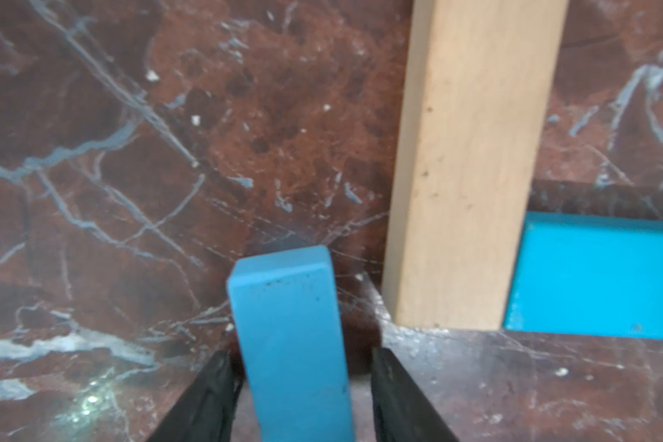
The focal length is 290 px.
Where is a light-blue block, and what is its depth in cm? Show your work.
Pixel: (281, 285)
Endpoints: (245, 367), (344, 351)
Size in pixels = √((344 − 245)² + (367 − 351)²) = 100 px
Actual size ≈ 2.9 cm
Depth = focal length × actual size ÷ size in pixels = 290 × 2.9 ÷ 100 = 8.4 cm
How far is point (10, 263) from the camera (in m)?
0.09
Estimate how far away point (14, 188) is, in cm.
8.5
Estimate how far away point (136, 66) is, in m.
0.08
